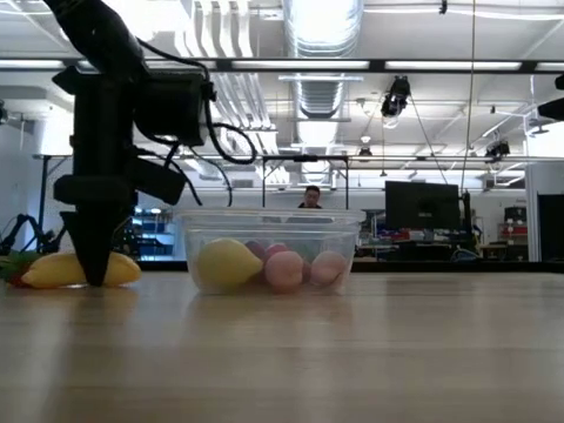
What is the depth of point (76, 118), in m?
0.39
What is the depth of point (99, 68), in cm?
41.4
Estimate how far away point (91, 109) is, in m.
0.38
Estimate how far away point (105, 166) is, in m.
0.38
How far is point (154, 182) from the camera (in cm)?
40.1
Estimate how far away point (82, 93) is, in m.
0.38
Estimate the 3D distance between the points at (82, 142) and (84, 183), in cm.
8.6
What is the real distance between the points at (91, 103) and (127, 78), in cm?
7.5
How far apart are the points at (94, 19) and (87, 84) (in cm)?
6.4
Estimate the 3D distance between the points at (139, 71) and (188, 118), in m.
0.07
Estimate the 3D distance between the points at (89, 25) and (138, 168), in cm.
14.7
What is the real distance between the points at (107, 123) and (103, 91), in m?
0.03
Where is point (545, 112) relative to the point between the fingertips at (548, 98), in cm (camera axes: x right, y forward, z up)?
1.0, 2.0, -1.0
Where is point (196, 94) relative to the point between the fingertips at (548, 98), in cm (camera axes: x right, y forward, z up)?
-36.5, -0.1, 0.3
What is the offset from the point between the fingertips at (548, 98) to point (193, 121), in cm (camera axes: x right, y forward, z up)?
-36.9, 0.2, -2.4
